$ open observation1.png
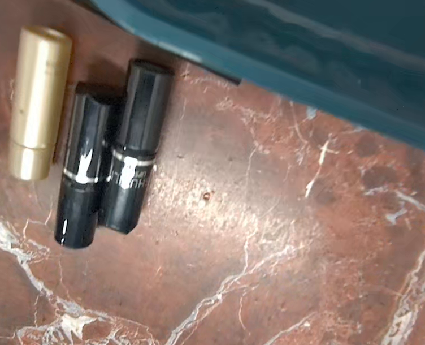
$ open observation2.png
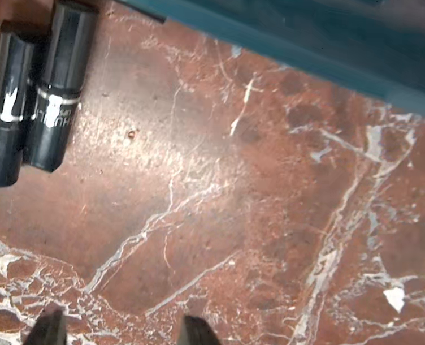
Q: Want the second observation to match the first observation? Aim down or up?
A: Up.
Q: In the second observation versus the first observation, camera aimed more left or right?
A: Right.
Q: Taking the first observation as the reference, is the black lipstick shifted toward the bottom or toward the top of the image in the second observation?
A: Toward the top.
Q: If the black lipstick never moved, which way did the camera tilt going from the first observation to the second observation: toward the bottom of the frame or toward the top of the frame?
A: Toward the bottom of the frame.
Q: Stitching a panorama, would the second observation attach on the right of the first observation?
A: Yes.
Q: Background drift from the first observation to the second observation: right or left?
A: Left.
